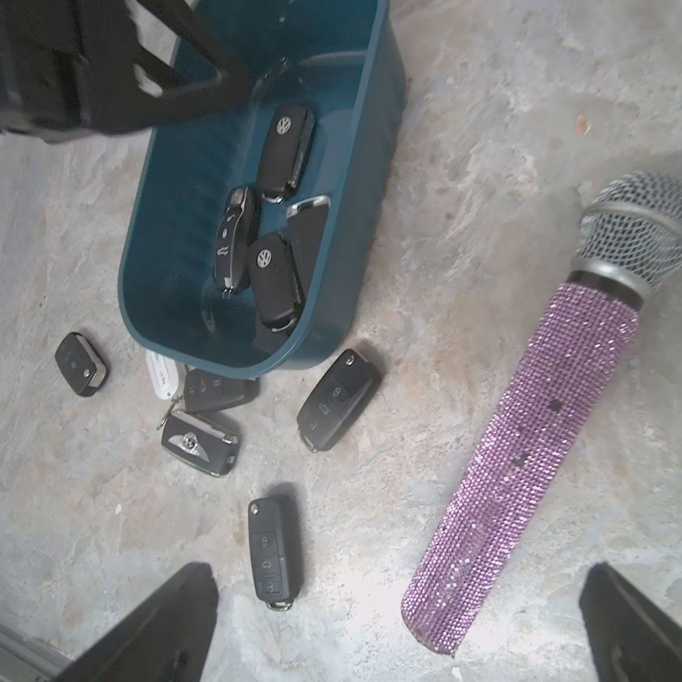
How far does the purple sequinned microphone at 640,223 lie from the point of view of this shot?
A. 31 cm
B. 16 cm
B
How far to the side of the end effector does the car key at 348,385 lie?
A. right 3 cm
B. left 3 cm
B
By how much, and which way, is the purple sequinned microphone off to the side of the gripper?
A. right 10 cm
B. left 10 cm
A
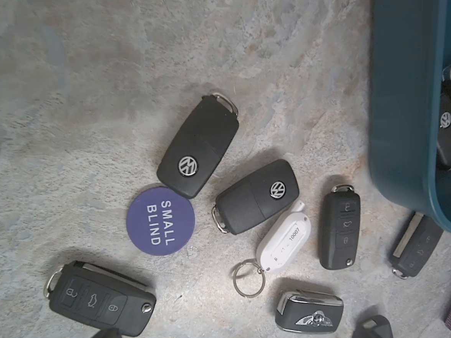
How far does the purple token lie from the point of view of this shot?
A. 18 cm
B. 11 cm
A
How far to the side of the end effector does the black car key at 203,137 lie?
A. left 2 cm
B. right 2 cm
A
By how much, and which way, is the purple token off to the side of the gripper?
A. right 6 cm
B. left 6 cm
B
